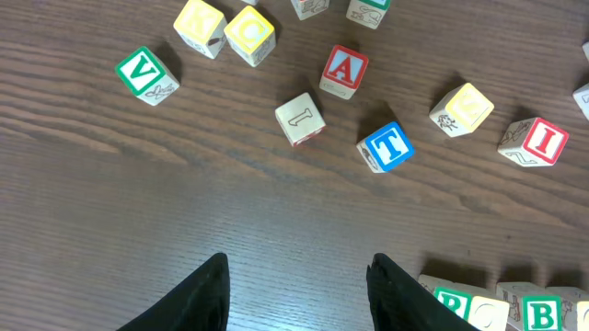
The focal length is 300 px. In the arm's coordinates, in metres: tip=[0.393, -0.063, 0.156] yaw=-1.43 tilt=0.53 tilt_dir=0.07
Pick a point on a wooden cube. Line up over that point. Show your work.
Wooden cube: pixel (299, 118)
Where the gripper would land: (287, 218)
Error right in the picture ≈ 0.008 m
Error up in the picture ≈ 0.080 m
Picture right, in the arm's axes = (cos(yaw), sin(yaw)) = (cos(-1.43), sin(-1.43)) = (0.140, -0.990)
Picture up, in the arm's axes = (-sin(yaw), cos(yaw)) = (0.990, 0.140)
Move = error right * picture right + error up * picture up = 0.008 * (0.140, -0.990) + 0.080 * (0.990, 0.140) = (0.080, 0.003) m
Goal = tip + move = (0.393, -0.063) + (0.080, 0.003) = (0.473, -0.060) m
Length of the move = sqrt(0.080^2 + 0.003^2) = 0.080 m
Lined up already (within 0.02 m)? 0.080 >= 0.02, so no
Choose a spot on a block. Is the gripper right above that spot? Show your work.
Block: pixel (148, 78)
Where the gripper would land: (287, 218)
Error right in the picture ≈ -0.109 m
Error up in the picture ≈ 0.109 m
Picture right, in the arm's axes = (cos(yaw), sin(yaw)) = (cos(-1.43), sin(-1.43)) = (0.140, -0.990)
Picture up, in the arm's axes = (-sin(yaw), cos(yaw)) = (0.990, 0.140)
Move = error right * picture right + error up * picture up = -0.109 * (0.140, -0.990) + 0.109 * (0.990, 0.140) = (0.093, 0.123) m
Goal = tip + move = (0.393, -0.063) + (0.093, 0.123) = (0.486, 0.060) m
Length of the move = sqrt(0.093^2 + 0.123^2) = 0.154 m
Lined up (within 0.02 m)? 0.154 >= 0.02, so no
